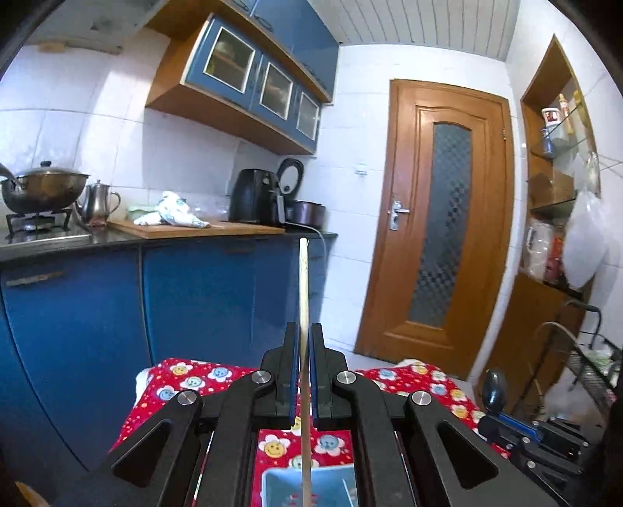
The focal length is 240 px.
The wooden door at column 444, row 233 lies at roughly 4.1 feet from the camera.
The image puts the surface at column 226, row 213 at a depth of 4.1 feet.
In camera coordinates, the surface at column 436, row 133 has a depth of 3.8 feet.
Between the surface at column 361, row 110 and the surface at column 492, row 236, the more distant from the lens is the surface at column 361, row 110.
The depth of the surface at column 369, row 289 is 4.9 feet.
The real-world distance between the wooden door at column 444, row 233 and the surface at column 436, row 133 is approximately 2.1 feet.
Judging by eye, the surface at column 281, row 156 is 5.4 feet from the camera.
